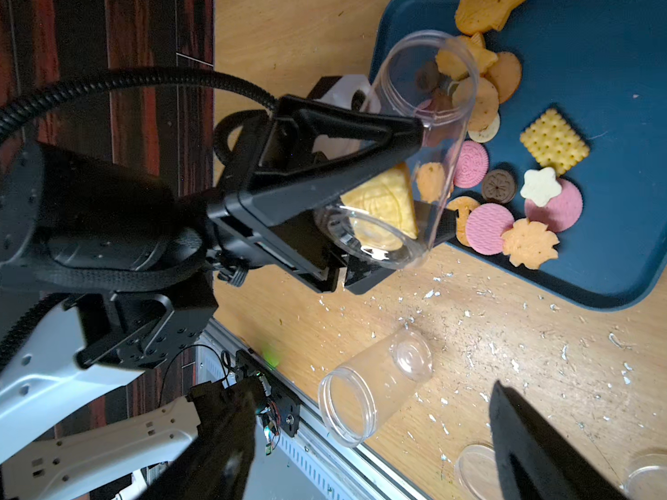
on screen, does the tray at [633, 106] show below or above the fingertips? above
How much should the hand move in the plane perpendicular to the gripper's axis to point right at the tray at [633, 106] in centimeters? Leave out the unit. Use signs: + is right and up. 19.0, 6.7
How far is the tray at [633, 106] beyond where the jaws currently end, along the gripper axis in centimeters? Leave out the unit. 17.4
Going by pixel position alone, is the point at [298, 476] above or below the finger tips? below
